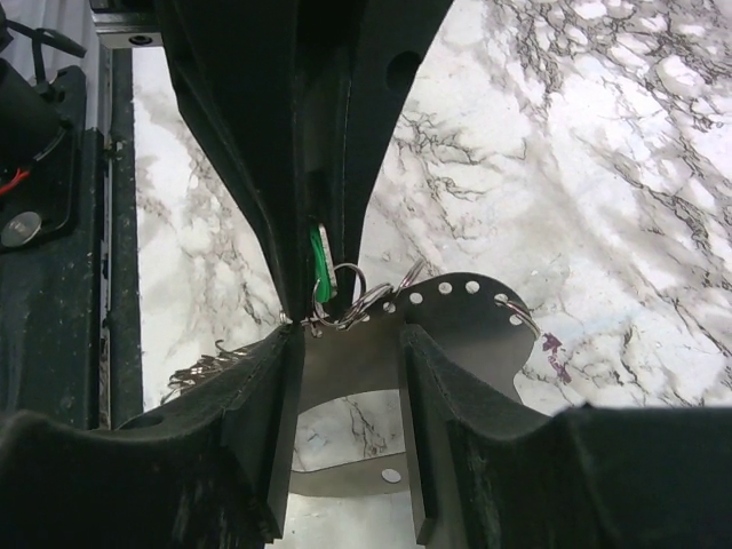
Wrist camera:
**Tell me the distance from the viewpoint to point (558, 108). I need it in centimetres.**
I'd say 28.8 centimetres.

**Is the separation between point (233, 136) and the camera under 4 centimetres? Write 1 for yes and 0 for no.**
0

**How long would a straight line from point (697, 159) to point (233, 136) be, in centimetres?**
26.9 centimetres or so.

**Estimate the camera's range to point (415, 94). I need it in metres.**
Looks like 0.317 metres.

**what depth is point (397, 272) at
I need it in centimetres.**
24.9 centimetres, roughly.

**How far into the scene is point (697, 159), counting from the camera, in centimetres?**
About 25.0 centimetres.

